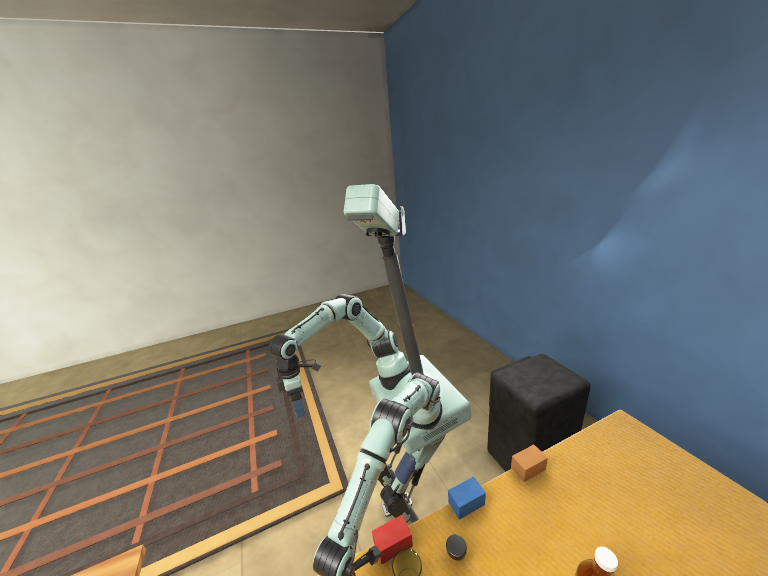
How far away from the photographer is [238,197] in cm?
346.3

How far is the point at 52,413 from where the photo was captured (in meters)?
2.660

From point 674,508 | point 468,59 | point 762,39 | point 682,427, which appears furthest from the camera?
point 468,59

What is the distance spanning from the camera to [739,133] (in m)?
1.220

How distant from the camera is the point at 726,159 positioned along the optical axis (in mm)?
1269

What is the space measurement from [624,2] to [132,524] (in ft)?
11.975

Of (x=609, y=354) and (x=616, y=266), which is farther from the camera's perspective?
(x=609, y=354)

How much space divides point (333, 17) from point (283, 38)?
56.5 cm

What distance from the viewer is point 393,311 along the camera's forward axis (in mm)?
3827

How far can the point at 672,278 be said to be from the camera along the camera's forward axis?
5.035ft

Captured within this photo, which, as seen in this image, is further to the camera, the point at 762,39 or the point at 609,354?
the point at 609,354

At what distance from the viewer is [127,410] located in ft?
8.560

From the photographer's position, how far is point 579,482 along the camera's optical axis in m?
1.031

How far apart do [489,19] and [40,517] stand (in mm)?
4215

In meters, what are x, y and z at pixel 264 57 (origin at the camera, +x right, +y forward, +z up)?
(-1.199, 3.143, 2.313)

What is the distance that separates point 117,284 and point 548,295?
4111mm

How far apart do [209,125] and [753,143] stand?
387.3cm

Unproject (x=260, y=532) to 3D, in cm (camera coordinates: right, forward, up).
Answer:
(-65.8, 166.9, -130.3)

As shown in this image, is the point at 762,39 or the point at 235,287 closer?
the point at 762,39

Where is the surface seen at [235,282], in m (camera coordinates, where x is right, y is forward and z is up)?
(-1.777, 3.748, 0.066)

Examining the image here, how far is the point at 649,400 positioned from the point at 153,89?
14.884ft

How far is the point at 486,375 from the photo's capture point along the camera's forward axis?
2628 millimetres

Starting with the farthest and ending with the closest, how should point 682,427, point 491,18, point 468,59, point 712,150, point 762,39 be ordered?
point 468,59, point 491,18, point 682,427, point 712,150, point 762,39
